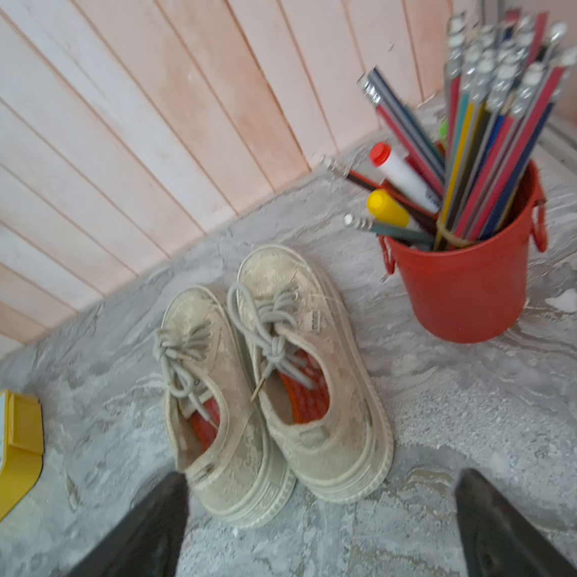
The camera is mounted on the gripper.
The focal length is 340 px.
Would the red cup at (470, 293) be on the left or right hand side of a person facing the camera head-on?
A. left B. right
A
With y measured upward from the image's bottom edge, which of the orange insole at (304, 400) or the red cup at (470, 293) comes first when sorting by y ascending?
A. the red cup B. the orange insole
B
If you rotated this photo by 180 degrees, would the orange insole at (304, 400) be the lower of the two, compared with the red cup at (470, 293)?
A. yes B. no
B
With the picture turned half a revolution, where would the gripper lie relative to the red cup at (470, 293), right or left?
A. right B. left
A
